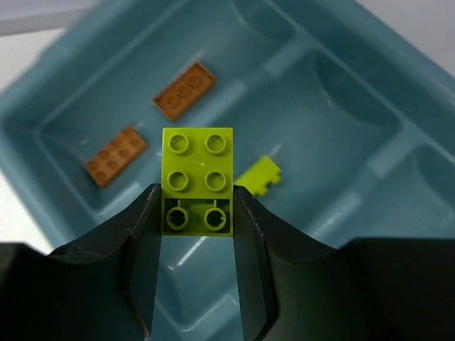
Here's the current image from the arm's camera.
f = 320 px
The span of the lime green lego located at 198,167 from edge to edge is 3.1 centimeters.
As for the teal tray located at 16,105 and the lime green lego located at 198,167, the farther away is the teal tray.
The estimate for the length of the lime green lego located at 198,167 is 4.7 centimeters.
